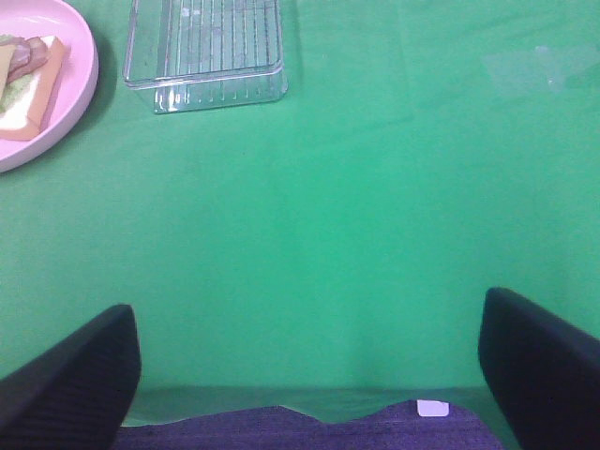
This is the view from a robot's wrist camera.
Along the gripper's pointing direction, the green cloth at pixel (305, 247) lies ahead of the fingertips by 22.0cm.
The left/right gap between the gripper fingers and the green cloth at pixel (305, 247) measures 0.8cm right.
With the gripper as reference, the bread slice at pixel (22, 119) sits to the left.
